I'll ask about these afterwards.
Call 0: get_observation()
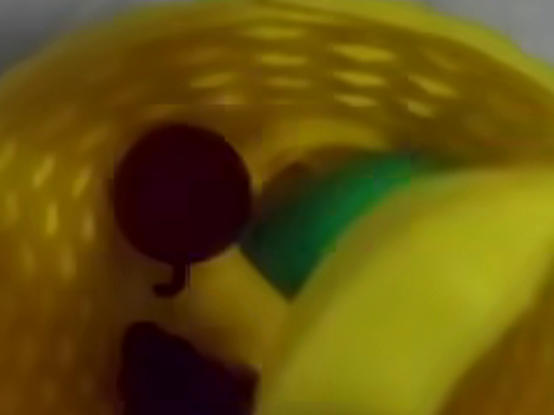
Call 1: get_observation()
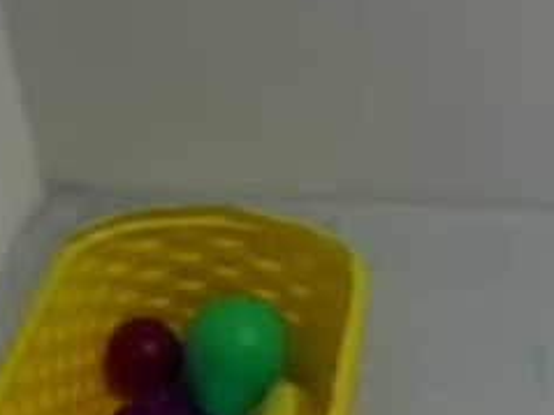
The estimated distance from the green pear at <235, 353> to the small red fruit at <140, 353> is 2.6 in.
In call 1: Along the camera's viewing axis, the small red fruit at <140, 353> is 21.6 in out.
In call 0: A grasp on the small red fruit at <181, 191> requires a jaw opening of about 1.9 in.
